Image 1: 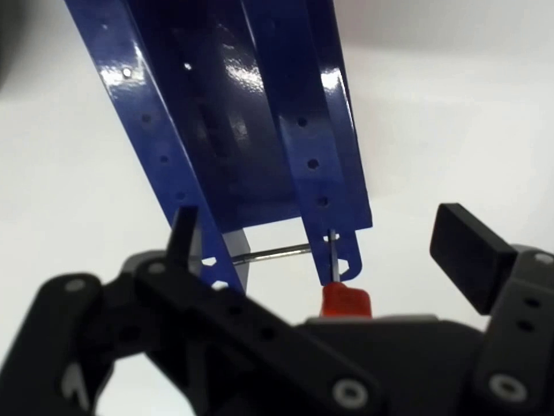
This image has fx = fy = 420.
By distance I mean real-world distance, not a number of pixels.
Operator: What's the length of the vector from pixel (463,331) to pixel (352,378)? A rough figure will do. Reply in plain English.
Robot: I get 3 centimeters.
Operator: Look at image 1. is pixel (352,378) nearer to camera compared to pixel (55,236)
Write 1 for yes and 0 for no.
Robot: 1
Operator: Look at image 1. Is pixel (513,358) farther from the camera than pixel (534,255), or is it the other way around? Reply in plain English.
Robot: Pixel (534,255), by depth.
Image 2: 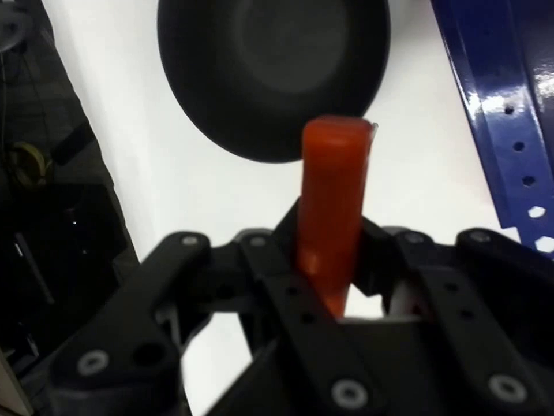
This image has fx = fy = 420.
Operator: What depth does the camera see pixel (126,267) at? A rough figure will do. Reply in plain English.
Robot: 206 centimeters or so.
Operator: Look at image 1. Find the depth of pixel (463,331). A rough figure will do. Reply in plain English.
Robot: Close to 9 centimeters.
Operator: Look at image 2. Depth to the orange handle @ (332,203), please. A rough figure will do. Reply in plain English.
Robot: Its depth is about 13 centimeters.
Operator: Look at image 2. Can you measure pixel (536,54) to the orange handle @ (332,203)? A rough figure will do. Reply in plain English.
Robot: I get 23 centimeters.
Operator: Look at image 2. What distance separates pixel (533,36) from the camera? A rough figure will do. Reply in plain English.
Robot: Estimated at 28 centimeters.
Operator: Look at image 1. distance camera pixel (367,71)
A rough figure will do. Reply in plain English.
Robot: About 26 centimeters from the camera.
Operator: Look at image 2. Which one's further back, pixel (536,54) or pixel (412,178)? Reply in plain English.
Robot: I think pixel (412,178).
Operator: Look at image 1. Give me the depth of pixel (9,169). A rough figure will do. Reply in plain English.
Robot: Looks like 30 centimeters.
